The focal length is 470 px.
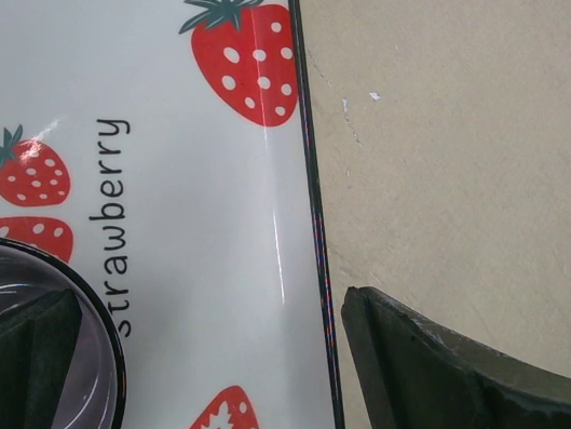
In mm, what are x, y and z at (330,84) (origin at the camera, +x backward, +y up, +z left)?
(-278, 76, -26)

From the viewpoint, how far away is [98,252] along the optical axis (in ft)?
0.698

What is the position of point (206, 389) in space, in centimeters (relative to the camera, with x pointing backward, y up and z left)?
(-21.9, -8.4, 3.8)

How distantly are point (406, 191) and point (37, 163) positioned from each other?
7.98 inches

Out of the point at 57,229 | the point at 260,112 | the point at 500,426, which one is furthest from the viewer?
the point at 260,112

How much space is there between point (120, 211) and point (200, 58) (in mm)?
93

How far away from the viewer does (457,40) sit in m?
0.317

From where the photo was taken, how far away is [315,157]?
0.249m

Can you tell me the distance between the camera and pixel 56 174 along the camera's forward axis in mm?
212

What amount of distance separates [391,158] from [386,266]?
64mm

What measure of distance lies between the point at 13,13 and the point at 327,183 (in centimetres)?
18.4

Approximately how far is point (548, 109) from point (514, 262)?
0.113m

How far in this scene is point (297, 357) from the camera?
23.6 cm

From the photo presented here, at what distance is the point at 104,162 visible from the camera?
221 mm

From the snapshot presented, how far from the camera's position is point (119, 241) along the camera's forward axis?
0.712 feet

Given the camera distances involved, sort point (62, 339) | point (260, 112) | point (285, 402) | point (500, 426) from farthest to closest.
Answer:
1. point (260, 112)
2. point (285, 402)
3. point (62, 339)
4. point (500, 426)

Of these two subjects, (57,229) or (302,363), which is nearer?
(57,229)

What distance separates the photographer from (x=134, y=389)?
20.7 centimetres

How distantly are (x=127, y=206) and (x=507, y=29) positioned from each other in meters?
0.284

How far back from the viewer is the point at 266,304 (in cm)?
23.6

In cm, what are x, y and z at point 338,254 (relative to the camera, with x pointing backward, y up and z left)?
(-26.0, -2.2, -2.8)

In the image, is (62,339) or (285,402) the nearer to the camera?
(62,339)

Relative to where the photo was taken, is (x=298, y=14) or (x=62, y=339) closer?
(x=62, y=339)
